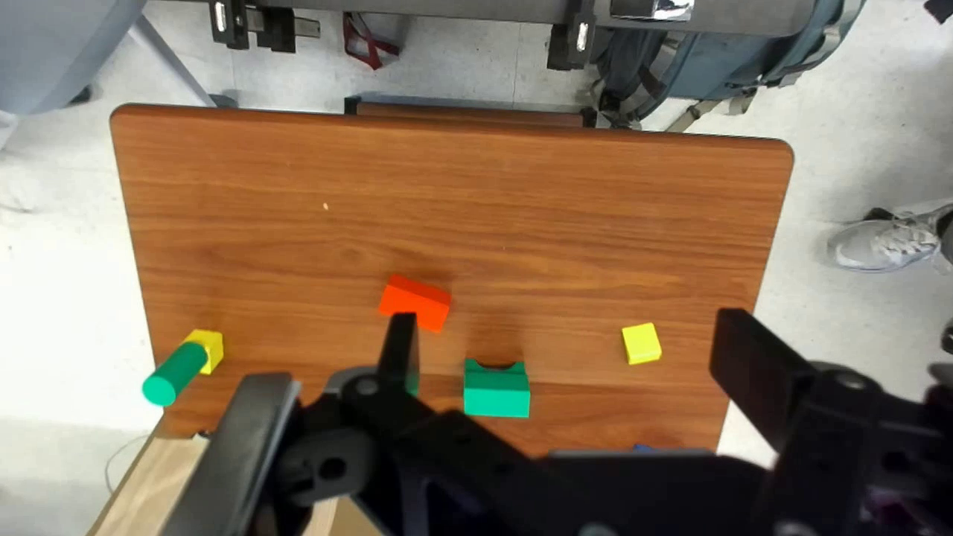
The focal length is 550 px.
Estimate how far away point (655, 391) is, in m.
0.549
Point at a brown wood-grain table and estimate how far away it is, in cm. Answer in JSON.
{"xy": [536, 187], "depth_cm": 48.1}
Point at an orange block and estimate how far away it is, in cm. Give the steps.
Location: (415, 301)
Endpoints: (382, 291), (447, 314)
Size in pixels = √((447 − 382)² + (314 − 291)²) = 69 px
True size ≈ 6.4 cm
Depth = focal length × true size / size in pixels = 550 × 6.4 / 69 = 51.0 cm
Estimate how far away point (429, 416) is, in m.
0.097
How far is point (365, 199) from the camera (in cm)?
49.4
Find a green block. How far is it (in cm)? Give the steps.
Location: (496, 398)
Endpoints: (464, 387), (530, 391)
Size in pixels = √((530 − 464)² + (391 − 387)²) = 66 px
True size ≈ 6.0 cm
Depth = focal length × true size / size in pixels = 550 × 6.0 / 66 = 50.0 cm
